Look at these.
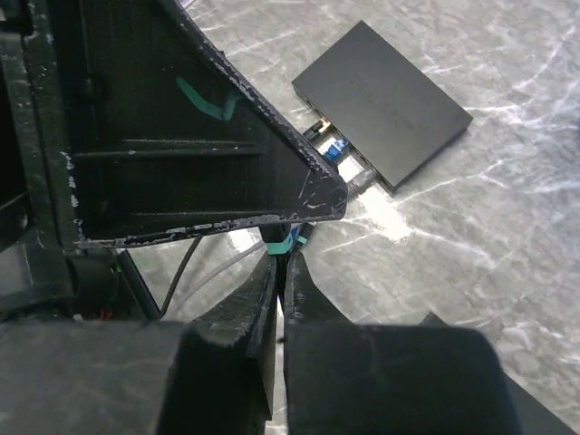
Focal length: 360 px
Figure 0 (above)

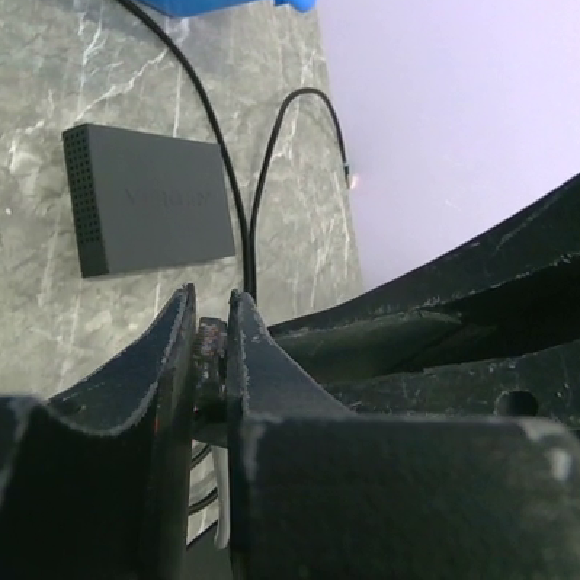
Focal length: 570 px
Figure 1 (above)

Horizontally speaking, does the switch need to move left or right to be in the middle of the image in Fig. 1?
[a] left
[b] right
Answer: b
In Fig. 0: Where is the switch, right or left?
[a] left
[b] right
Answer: b
